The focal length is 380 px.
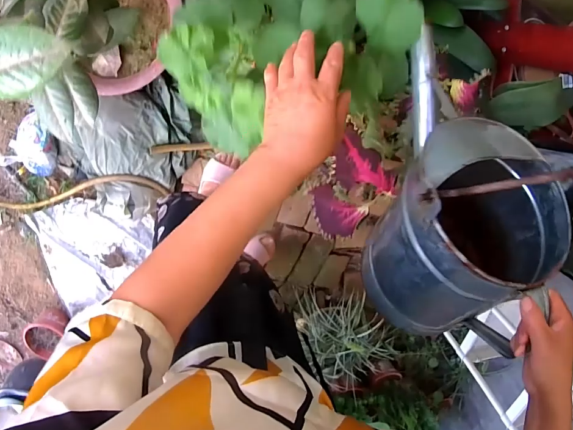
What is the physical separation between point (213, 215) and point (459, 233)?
1.298 ft

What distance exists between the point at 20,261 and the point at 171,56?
1.275 meters

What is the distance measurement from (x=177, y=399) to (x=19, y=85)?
0.232 meters

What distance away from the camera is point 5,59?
0.163 metres

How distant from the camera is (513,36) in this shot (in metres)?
0.649

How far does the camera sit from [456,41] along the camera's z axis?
2.222ft

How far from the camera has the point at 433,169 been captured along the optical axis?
0.361m

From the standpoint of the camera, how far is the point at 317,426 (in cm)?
27.1

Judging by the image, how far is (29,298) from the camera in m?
1.293

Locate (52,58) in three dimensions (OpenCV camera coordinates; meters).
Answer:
(-0.131, -0.090, 0.170)

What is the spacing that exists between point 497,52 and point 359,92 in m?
0.526

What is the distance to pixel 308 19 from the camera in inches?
17.33

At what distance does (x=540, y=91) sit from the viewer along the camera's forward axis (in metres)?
0.553

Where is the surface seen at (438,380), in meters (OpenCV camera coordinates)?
(0.935, 0.975, 1.960)

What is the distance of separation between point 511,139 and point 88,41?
541mm

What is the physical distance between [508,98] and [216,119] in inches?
20.69

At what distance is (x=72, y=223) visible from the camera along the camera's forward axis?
47.37 inches

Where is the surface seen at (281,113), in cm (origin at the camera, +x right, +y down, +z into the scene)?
(-0.3, -10.2, 37.1)
